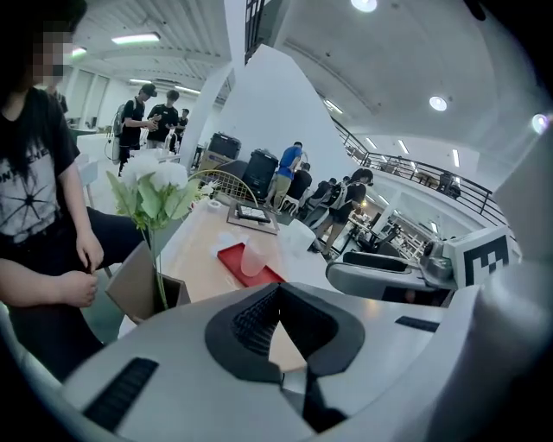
For my depth test, please say which of the tray seen at (231, 257) and point (232, 120) is the farther object.
Answer: point (232, 120)
Between the cup seen at (252, 257) and point (319, 104), which is nearer the lens?
Answer: the cup seen at (252, 257)
Point (290, 155) is how far from the camera? Say it as you would aloud.
Answer: two hundred thirty-six centimetres
Which is closer to the camera if you compare point (317, 300) and point (248, 218)?
Answer: point (317, 300)
Which is further off, point (391, 181) or point (262, 129)?
Answer: point (391, 181)
How far is it from the tray seen at (231, 257) over to the cup seen at (252, 257)? Say it as you would aloud.
Answer: ten centimetres
How long would a straight line from point (290, 155) to point (319, 104) be? Say it as you would aloud.
Answer: one hundred eighty-two centimetres
